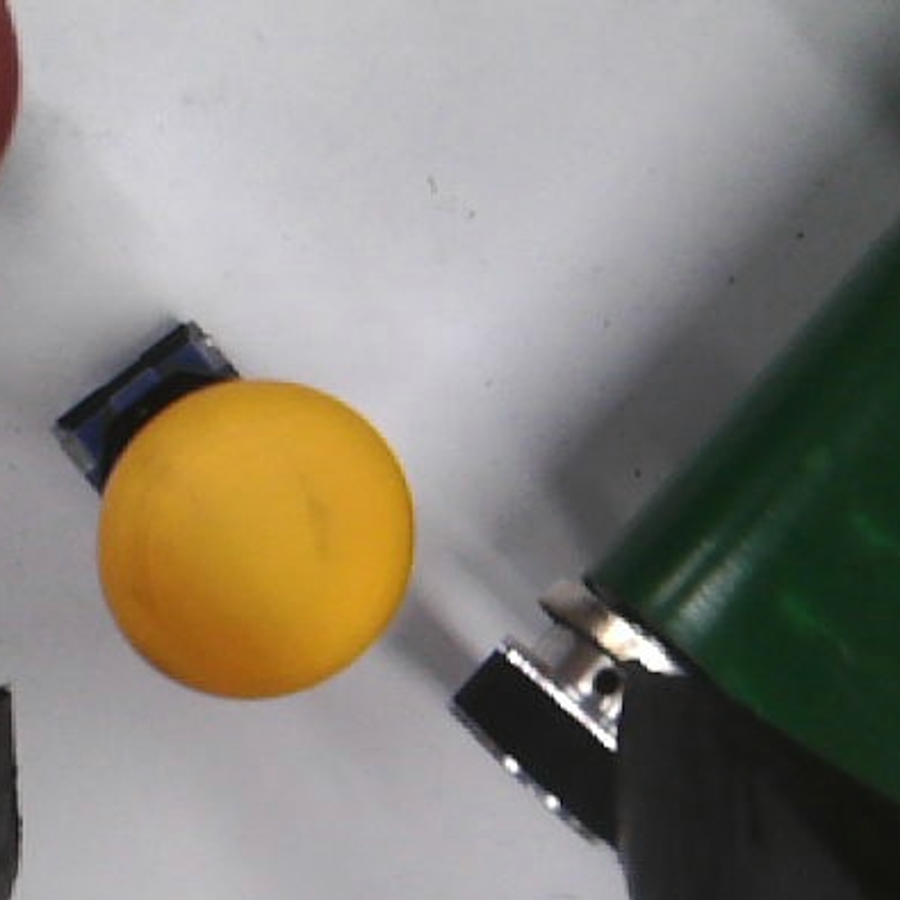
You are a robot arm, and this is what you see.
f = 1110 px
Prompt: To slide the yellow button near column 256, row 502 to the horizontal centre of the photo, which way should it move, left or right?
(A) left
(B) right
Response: B

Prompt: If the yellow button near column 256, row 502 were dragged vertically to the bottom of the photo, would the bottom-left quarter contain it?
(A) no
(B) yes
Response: B

